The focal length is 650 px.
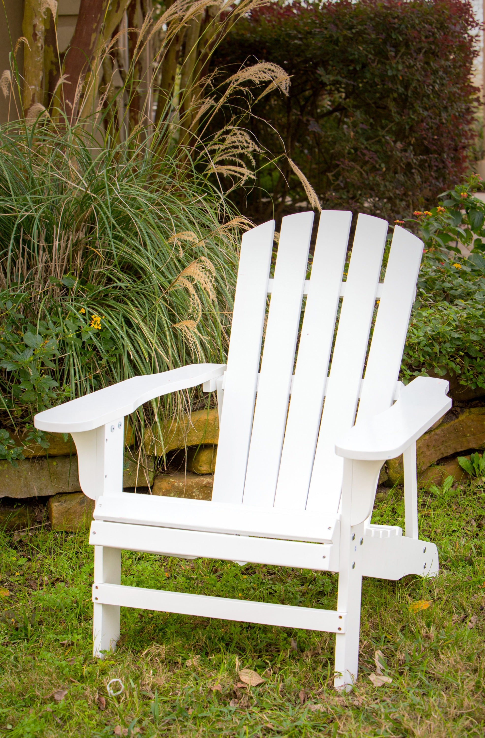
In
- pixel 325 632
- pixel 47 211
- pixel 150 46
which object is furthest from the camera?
pixel 150 46

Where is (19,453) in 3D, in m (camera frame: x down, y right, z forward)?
(0.28, -0.73, 2.13)

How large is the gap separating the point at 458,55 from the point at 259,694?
539cm

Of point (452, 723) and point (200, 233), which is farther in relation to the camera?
point (200, 233)

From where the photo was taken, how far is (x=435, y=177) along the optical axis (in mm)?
5328

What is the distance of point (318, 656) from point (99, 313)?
1.33 metres

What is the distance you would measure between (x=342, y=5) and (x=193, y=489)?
14.0 feet

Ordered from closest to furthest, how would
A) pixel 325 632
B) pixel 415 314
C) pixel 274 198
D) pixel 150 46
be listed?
pixel 325 632, pixel 415 314, pixel 150 46, pixel 274 198

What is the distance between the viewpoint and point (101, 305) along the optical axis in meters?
2.39

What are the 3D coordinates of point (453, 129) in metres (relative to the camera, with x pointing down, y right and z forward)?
(-1.98, 1.74, 5.34)

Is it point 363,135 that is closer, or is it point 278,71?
point 278,71

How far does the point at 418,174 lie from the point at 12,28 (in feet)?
10.2

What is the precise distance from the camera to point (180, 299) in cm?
241

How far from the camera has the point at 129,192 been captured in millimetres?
2441

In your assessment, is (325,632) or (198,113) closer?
(325,632)

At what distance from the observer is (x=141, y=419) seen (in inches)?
86.8

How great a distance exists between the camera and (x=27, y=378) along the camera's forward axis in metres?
2.11

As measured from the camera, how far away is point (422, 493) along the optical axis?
2.58 meters

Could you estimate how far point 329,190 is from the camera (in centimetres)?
511

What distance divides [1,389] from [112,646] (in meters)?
1.00

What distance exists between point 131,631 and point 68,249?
133 centimetres

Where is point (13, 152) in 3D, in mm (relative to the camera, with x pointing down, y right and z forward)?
(-838, -886, 2510)

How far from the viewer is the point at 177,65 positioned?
4219 mm
